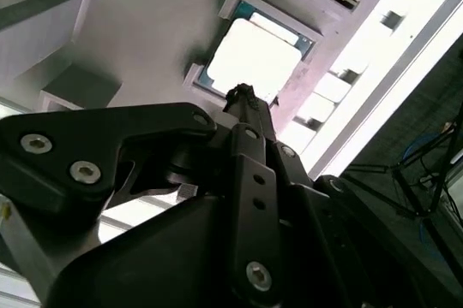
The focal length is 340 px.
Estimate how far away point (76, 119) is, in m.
0.089
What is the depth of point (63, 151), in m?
0.077
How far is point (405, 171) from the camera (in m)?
1.216
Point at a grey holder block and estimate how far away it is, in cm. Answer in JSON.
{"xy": [76, 89], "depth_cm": 19.3}
